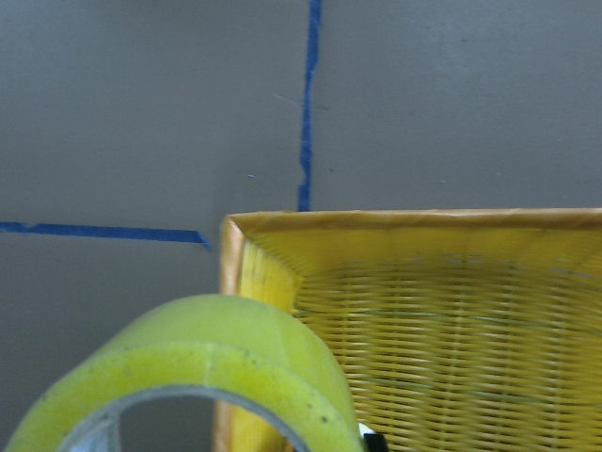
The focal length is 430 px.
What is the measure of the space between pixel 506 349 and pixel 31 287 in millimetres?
405

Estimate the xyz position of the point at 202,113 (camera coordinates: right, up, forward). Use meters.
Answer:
(-0.086, 0.096, 0.375)

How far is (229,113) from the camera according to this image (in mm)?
369

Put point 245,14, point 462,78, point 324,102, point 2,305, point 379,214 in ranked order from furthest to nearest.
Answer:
1. point 2,305
2. point 245,14
3. point 324,102
4. point 462,78
5. point 379,214

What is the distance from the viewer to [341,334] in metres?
0.32

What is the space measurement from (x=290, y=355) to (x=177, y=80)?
32.8 centimetres

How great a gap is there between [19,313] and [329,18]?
1.257 feet

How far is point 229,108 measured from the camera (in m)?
0.37

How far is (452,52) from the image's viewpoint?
0.33 meters

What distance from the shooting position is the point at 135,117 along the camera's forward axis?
0.39 m

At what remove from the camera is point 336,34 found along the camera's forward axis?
352mm

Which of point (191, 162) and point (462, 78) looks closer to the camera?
point (462, 78)

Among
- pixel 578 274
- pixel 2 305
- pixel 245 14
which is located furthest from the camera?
pixel 2 305

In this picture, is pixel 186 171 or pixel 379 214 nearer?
pixel 379 214

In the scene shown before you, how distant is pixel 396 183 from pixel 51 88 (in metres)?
0.34

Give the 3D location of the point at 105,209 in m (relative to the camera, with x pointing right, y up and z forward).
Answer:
(-0.176, 0.014, 0.390)

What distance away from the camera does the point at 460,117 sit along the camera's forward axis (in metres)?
0.32

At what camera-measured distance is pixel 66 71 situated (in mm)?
416

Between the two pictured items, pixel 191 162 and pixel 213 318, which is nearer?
pixel 213 318

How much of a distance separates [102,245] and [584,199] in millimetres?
384

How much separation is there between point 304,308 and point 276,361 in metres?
0.21

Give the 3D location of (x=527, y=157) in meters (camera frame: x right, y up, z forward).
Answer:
(0.159, 0.047, 0.308)

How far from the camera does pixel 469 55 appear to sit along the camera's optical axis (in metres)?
0.32
